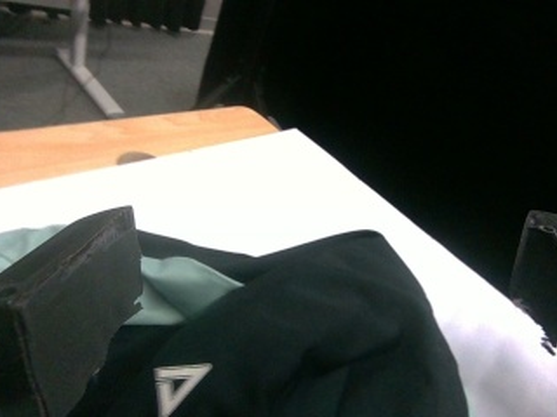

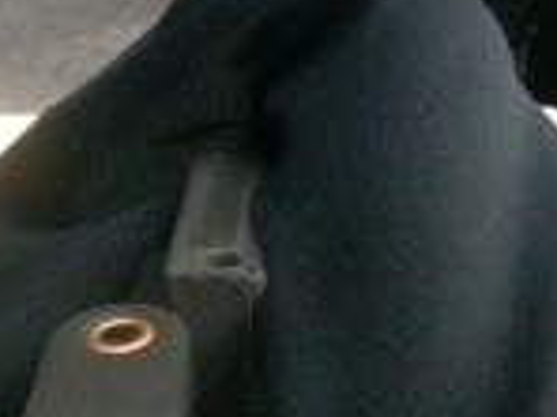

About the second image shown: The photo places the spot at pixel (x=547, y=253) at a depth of 8cm.
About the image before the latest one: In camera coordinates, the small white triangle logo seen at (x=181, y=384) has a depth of 14cm.
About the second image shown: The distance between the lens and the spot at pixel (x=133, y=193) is 11cm.
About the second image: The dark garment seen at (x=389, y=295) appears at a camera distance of 8cm.
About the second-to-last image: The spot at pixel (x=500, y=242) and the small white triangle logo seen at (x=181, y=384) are 112cm apart.
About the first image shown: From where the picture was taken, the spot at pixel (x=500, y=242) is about 104cm away.
